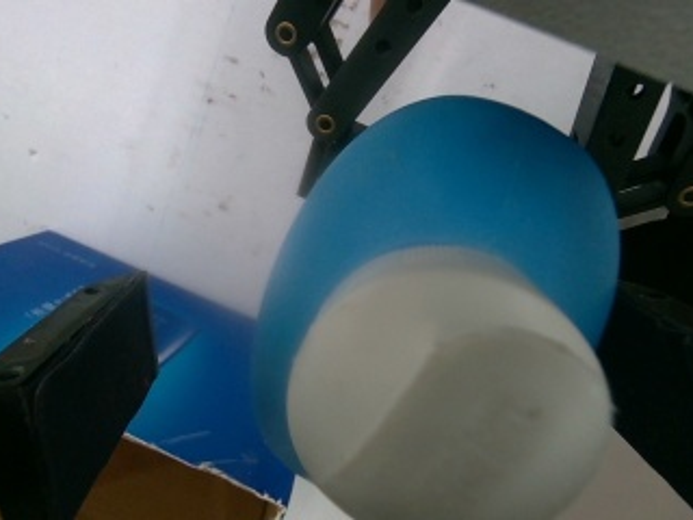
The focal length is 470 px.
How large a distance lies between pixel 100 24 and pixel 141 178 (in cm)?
11.0

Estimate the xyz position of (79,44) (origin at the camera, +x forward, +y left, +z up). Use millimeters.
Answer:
(321, 192, 155)

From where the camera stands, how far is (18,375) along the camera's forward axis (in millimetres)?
69

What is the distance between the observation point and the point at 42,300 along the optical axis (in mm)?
276

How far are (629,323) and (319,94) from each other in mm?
82

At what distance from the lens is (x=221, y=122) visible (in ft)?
1.09

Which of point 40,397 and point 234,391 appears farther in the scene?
point 234,391

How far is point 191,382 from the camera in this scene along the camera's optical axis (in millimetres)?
272

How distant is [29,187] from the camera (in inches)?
13.93

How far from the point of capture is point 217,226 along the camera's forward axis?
355 mm

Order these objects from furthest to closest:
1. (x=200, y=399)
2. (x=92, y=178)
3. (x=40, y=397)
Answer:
(x=92, y=178), (x=200, y=399), (x=40, y=397)

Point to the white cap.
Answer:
(445,380)

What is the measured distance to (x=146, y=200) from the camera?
0.35 meters

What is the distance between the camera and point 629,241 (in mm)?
357

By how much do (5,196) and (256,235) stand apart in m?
0.21

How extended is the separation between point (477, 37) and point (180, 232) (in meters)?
0.25

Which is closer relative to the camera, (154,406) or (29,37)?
(154,406)

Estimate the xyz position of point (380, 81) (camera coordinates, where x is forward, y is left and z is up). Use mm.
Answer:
(93, -6, 35)
